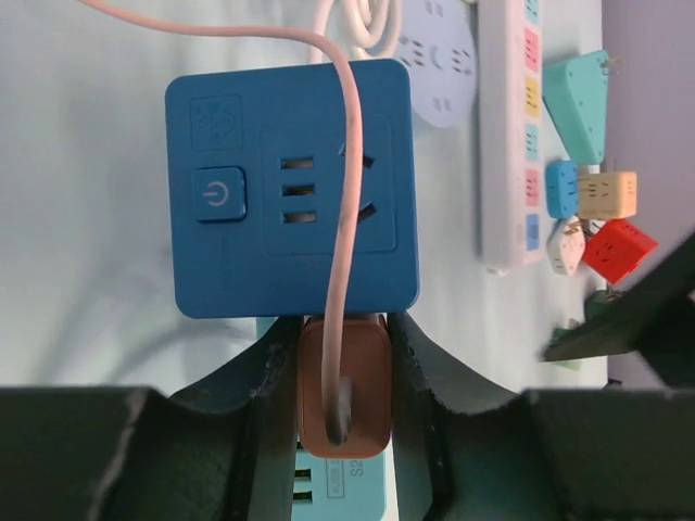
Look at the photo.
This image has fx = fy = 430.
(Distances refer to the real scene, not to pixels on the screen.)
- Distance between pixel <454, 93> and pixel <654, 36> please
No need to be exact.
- 17 inches
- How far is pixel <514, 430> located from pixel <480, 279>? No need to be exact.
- 15 inches
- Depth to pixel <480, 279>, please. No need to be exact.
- 16 inches
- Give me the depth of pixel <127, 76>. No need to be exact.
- 8 inches
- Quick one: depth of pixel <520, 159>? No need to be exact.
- 15 inches
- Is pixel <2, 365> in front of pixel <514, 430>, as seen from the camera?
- no
